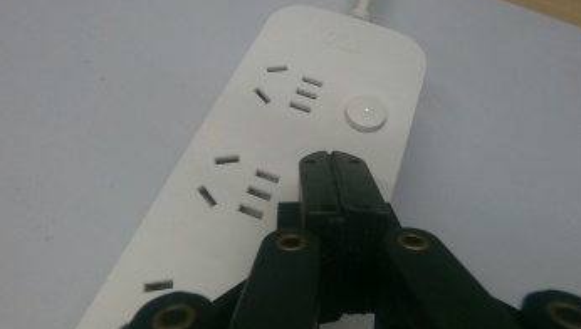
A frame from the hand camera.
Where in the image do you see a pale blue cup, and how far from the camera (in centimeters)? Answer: I can't answer that: there isn't a pale blue cup in the photo.
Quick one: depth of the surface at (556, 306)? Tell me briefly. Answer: 5.6 cm or so.
